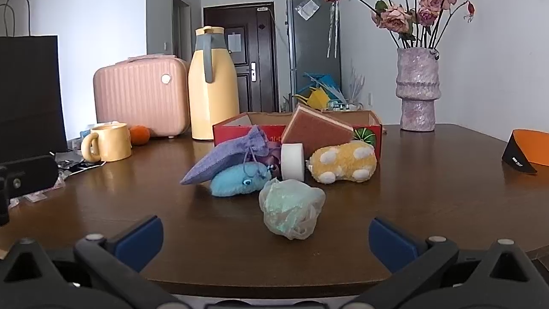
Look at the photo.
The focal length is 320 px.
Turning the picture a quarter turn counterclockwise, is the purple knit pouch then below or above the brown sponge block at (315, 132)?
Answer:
below
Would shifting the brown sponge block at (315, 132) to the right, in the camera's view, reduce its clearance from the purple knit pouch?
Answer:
no
